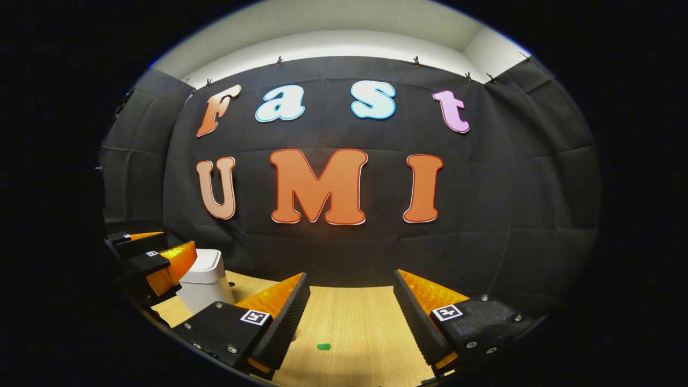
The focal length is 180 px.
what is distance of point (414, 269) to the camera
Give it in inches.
26.1 in, roughly.
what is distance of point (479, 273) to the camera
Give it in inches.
24.5 in, roughly.
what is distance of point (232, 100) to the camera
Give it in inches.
23.1 in, roughly.
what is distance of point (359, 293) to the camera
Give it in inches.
26.2 in, roughly.
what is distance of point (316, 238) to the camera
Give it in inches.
24.9 in, roughly.
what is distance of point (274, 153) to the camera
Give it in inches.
23.0 in, roughly.
